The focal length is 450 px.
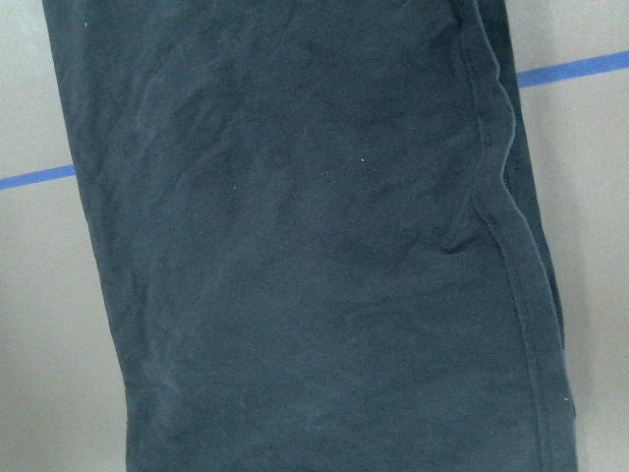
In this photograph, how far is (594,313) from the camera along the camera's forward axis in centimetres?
28.8

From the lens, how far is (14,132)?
411mm

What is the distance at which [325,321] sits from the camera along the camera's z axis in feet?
1.10

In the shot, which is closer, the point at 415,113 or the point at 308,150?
the point at 415,113

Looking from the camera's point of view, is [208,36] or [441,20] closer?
[441,20]

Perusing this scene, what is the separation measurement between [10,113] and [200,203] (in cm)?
21.0

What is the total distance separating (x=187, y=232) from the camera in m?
0.37

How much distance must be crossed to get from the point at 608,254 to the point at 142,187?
341 mm

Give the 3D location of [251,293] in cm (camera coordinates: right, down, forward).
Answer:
(-4.9, 4.5, 34.7)

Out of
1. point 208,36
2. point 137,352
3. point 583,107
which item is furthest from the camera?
point 137,352

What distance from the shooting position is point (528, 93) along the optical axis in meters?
0.28

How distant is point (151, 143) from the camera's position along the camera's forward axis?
0.36 metres

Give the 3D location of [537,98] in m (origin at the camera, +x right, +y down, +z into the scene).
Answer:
(0.138, -0.085, 0.284)

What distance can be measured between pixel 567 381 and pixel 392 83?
0.23 m

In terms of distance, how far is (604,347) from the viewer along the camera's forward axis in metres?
0.29

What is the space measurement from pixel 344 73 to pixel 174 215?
17.4cm

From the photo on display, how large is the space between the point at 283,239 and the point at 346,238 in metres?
0.05

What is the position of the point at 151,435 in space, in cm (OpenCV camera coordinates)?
(-13.5, 16.6, 37.5)

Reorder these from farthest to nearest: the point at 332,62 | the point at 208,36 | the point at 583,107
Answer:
1. the point at 208,36
2. the point at 332,62
3. the point at 583,107

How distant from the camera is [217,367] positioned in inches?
14.09

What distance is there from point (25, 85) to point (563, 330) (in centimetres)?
47.2

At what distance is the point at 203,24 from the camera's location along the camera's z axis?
0.34m

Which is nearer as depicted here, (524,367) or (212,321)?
(524,367)
